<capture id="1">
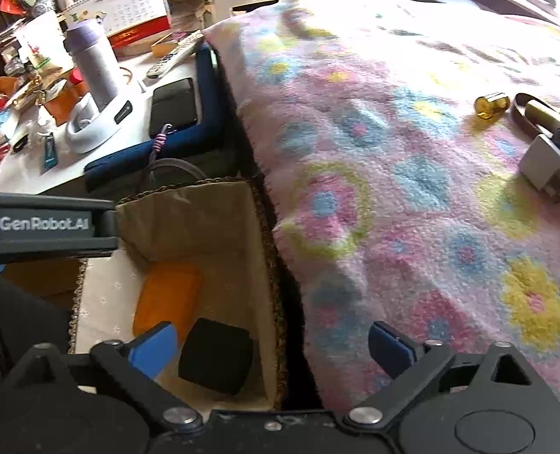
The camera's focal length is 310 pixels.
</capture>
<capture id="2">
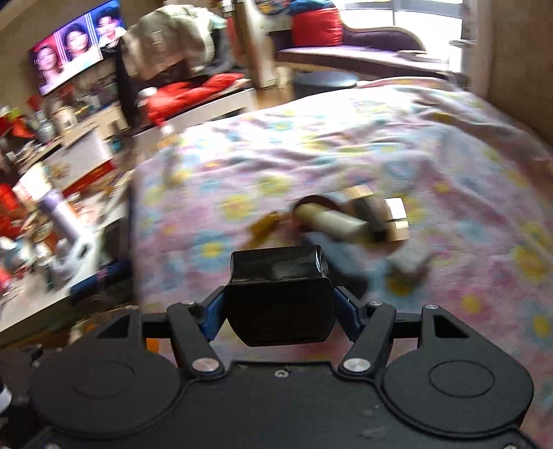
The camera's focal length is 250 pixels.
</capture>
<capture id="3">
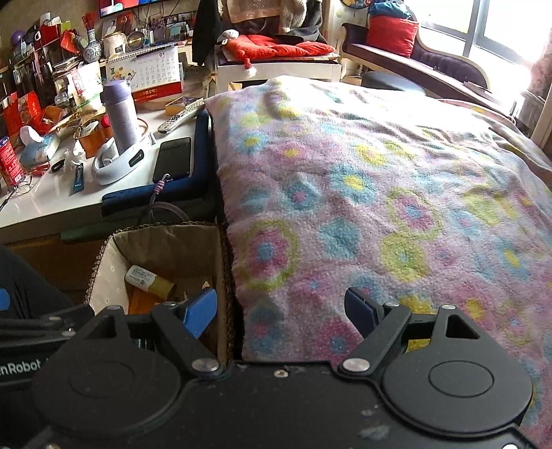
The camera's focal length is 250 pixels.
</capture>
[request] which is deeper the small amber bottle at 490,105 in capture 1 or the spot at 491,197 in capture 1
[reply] small amber bottle at 490,105 in capture 1
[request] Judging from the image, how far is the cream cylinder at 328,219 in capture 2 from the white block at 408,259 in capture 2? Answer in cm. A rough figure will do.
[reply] 10
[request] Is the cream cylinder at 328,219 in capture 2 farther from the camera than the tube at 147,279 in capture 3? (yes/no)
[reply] no
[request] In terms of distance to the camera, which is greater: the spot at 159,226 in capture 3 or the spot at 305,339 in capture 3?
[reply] spot at 159,226 in capture 3
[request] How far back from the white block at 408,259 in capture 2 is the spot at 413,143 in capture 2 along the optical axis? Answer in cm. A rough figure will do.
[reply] 16
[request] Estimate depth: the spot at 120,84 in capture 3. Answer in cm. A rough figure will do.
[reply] 37
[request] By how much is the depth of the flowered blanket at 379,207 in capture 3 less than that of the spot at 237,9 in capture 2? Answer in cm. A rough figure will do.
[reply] 148
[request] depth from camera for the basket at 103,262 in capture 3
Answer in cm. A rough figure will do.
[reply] 29
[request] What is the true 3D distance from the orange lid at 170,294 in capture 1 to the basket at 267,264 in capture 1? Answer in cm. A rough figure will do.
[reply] 14
